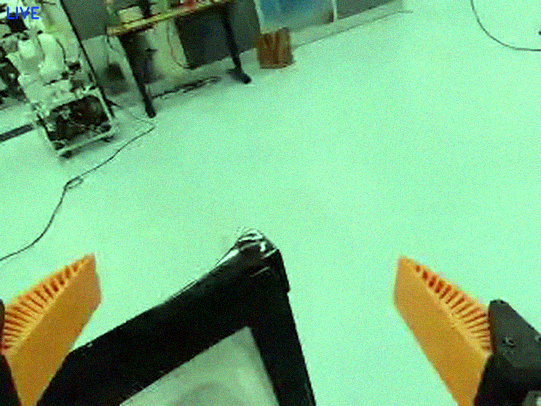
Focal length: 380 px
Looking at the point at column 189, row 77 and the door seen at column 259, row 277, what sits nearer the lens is the door seen at column 259, row 277.
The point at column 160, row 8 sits 3.1 meters from the camera.
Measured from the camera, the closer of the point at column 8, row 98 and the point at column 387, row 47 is the point at column 387, row 47.
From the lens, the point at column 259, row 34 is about 3.7 meters away.
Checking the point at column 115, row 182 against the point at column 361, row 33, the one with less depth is the point at column 115, row 182.
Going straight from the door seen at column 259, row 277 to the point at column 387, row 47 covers 3.5 meters.
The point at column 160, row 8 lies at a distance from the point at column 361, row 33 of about 2.0 meters.
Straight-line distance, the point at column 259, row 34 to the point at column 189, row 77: 0.8 meters.
